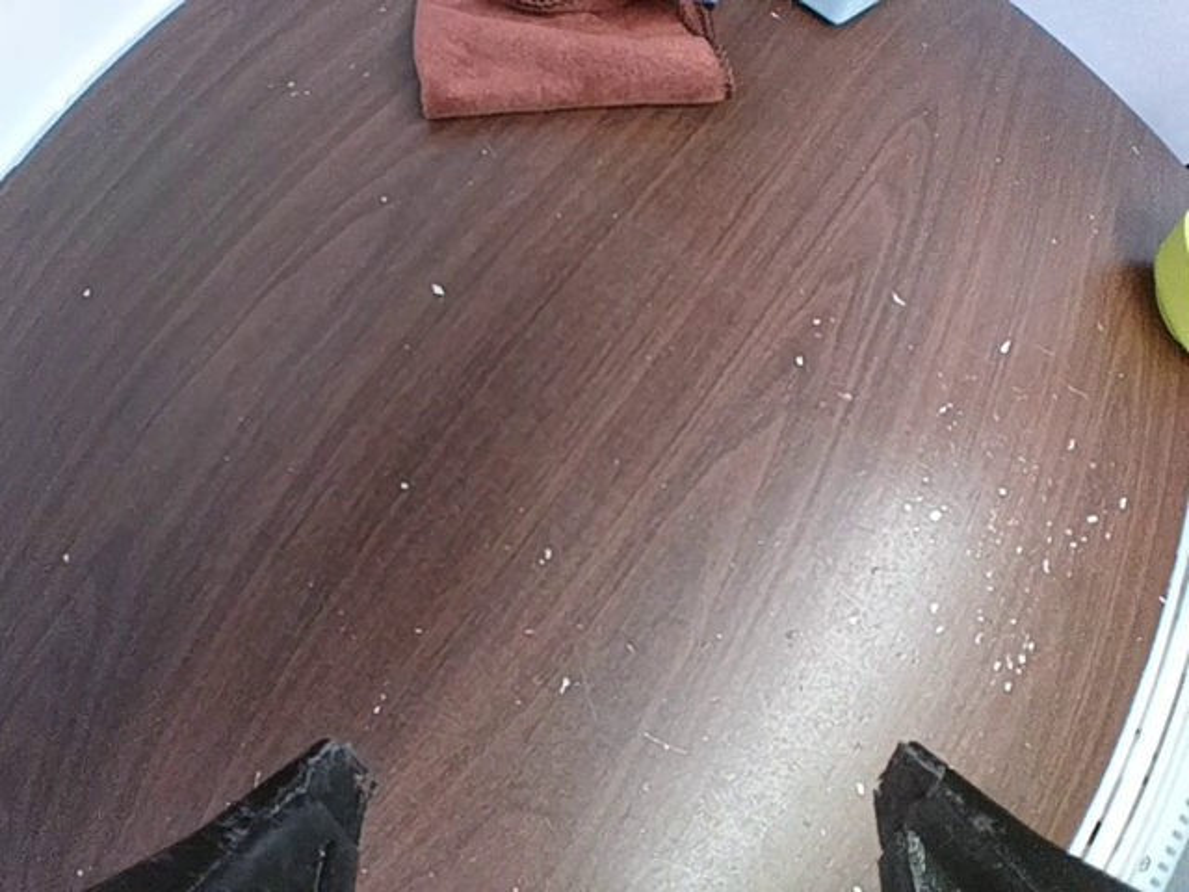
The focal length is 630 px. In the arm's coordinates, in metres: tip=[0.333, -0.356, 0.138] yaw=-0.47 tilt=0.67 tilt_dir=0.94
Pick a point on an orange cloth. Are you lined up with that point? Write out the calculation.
Orange cloth: pixel (489, 56)
Going straight down, the gripper lands at: (573, 693)
Gap right in the picture ≈ -0.047 m
Gap up in the picture ≈ 0.267 m
Picture right, in the arm's axes = (cos(yaw), sin(yaw)) = (cos(-0.47), sin(-0.47)) = (0.892, -0.453)
Picture up, in the arm's axes = (-sin(yaw), cos(yaw)) = (0.453, 0.892)
Move = gap right × picture right + gap up × picture up = -0.047 × (0.892, -0.453) + 0.267 × (0.453, 0.892) = (0.079, 0.259) m
Target = tip + move = (0.333, -0.356) + (0.079, 0.259) = (0.412, -0.097) m
Length of the move = √(0.079² + 0.259²) = 0.271 m
Lined up (within 0.02 m)? 0.271 ≥ 0.02, so no
